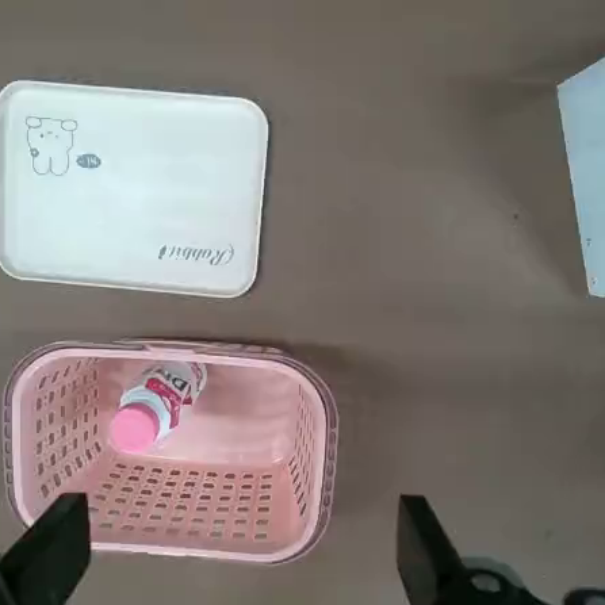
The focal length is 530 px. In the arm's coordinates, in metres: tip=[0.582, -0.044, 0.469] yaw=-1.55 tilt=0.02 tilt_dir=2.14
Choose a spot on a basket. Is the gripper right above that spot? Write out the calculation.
Basket: pixel (176, 509)
Where the gripper would land: (280, 321)
Error right in the image ≈ -0.110 m
Error up in the image ≈ -0.194 m
Image right, in the arm's axes = (cos(yaw), sin(yaw)) = (cos(-1.55), sin(-1.55)) = (0.021, -1.000)
Image up, in the arm's axes = (-sin(yaw), cos(yaw)) = (1.000, 0.021)
Move = error right × image right + error up × image up = -0.110 × (0.021, -1.000) + (-0.194) × (1.000, 0.021) = (-0.196, 0.106) m
Target = tip + move = (0.582, -0.044) + (-0.196, 0.106) = (0.386, 0.062) m
Length of the move = √((-0.196)² + 0.106²) = 0.223 m
Lined up (within 0.02 m)? 0.223 ≥ 0.02, so no
